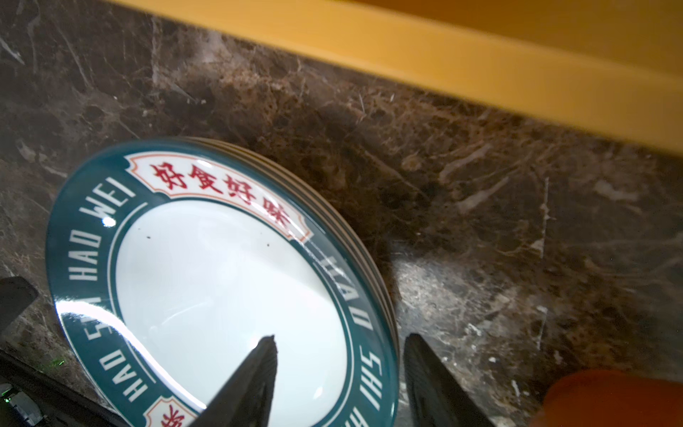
Query: What is the distance between the camera and point (223, 213) in cm?
Result: 11.5
Query: How far back from the lens is point (615, 186) in cm?
Result: 9.5
Query: Pick the farther one: point (172, 96) or point (603, 299).
Result: point (172, 96)
Query: How far off is the stacked teal-banded plates seen at (221, 281) from whoever took this picture in cm?
Result: 13.4
Query: Point (174, 42) is how far from the camera in cm?
Result: 12.0
Query: Using depth, how far is the stacked teal-banded plates seen at (221, 281) from point (603, 299) in cm?
Result: 18.7
Query: Quick one: depth of point (312, 330) in cm?
Result: 12.6
